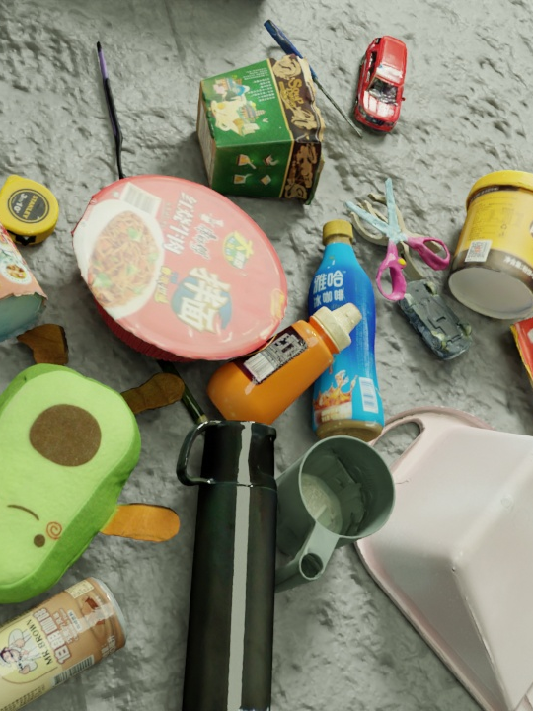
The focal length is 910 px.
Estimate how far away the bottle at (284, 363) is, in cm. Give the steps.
Opposite edges: (212, 404), (361, 314)
Real span parallel to the image plane ≈ 15.1 cm
Apparent span = √((361 - 212)² + (404 - 314)²) = 174 px
Distance from the camera = focal length · real span / apparent span = 910 · 15.1 / 174 = 79.0 cm
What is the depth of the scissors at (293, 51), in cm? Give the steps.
Opposite edges: (266, 20), (360, 137)
Real span parallel to the image plane ≈ 15.8 cm
Apparent span = √((360 - 266)² + (137 - 20)²) = 150 px
Distance from the camera = focal length · real span / apparent span = 910 · 15.8 / 150 = 95.9 cm
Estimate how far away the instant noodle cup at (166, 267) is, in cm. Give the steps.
Opposite edges: (77, 267), (282, 267)
Real span parallel to the image plane ≈ 17.9 cm
Apparent span = 282 - 77 = 205 px
Distance from the camera = focal length · real span / apparent span = 910 · 17.9 / 205 = 79.5 cm
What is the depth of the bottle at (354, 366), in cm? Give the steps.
Opposite edges: (340, 218), (349, 436)
Real span parallel to the image plane ≈ 20.5 cm
Apparent span = √((349 - 340)² + (436 - 218)²) = 218 px
Distance from the camera = focal length · real span / apparent span = 910 · 20.5 / 218 = 85.6 cm
